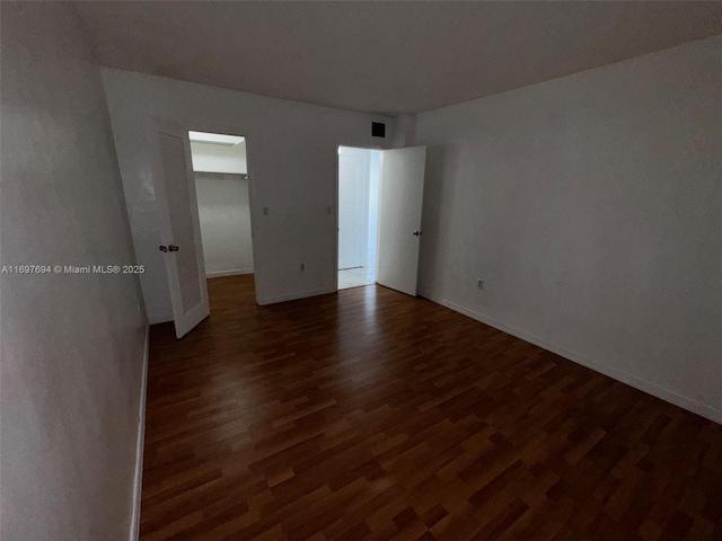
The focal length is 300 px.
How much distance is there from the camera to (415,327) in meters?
3.26

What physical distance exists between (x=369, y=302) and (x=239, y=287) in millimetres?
1932

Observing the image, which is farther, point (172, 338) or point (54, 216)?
point (172, 338)

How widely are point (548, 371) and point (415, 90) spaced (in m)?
2.82

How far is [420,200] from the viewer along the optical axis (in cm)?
384

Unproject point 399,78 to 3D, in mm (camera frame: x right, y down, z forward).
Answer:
(339, -1678, 2650)

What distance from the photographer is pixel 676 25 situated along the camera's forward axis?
1.74 m

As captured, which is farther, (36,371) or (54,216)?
(54,216)

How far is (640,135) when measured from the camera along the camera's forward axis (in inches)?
85.6

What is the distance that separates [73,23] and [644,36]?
3.33 metres

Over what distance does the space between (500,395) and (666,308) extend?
133 centimetres

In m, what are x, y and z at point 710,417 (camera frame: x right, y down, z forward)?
(2.33, 0.98, 2.03)

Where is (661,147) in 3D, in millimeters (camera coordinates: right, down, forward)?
(2068, -850, 2090)

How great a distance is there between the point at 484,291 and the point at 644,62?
7.20 ft

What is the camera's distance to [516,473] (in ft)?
5.17

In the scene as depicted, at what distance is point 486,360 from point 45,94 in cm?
304

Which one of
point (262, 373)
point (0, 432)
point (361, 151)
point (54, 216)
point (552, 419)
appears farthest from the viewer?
point (361, 151)

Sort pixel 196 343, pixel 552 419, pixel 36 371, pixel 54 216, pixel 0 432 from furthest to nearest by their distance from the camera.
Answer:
pixel 196 343 → pixel 552 419 → pixel 54 216 → pixel 36 371 → pixel 0 432

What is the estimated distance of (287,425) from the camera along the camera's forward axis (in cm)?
186

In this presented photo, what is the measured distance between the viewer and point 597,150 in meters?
2.39

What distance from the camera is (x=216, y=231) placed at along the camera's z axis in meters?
4.82

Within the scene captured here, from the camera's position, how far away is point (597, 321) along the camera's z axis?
8.28 feet
